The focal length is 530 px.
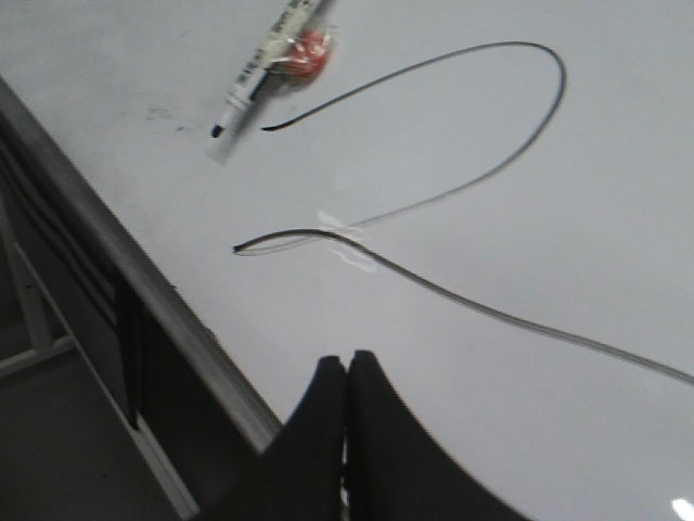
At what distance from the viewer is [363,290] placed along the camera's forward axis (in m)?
0.278

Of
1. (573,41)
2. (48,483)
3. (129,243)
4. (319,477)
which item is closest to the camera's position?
(319,477)

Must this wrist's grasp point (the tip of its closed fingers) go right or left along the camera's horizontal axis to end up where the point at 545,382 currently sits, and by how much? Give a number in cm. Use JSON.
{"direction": "right", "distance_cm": 8.4}

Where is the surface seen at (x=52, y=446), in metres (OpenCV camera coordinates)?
(-0.633, 0.418, 1.135)

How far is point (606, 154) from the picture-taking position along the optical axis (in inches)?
9.46

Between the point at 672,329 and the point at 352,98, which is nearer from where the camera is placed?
the point at 672,329

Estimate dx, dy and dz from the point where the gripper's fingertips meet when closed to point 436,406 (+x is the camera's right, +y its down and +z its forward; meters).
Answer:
(0.039, 0.042, 0.132)

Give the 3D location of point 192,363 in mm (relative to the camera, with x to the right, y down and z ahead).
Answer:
(-88, 63, 296)

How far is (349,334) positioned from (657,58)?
0.193 meters

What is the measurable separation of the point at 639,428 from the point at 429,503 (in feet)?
0.613

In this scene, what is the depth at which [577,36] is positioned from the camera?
25.8 centimetres

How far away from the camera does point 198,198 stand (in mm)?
341

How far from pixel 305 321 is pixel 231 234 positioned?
0.077 m

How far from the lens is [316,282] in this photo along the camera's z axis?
0.291m

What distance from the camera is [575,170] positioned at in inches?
9.64

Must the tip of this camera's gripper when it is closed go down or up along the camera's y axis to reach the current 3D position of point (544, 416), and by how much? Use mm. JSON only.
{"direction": "down", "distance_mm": 39}

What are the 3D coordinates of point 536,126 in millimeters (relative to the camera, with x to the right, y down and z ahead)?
(89, -59, 257)

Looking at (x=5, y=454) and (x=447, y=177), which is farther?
(x=5, y=454)

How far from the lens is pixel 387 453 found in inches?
3.00

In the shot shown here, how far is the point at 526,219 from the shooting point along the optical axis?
0.250 metres

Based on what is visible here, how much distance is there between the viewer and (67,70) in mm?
429

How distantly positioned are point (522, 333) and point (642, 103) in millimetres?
115

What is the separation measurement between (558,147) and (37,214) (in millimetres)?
623

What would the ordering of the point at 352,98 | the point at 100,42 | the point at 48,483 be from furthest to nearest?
the point at 48,483 → the point at 100,42 → the point at 352,98

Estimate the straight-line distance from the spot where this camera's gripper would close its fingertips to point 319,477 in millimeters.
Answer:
47

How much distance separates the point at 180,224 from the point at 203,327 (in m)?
0.074
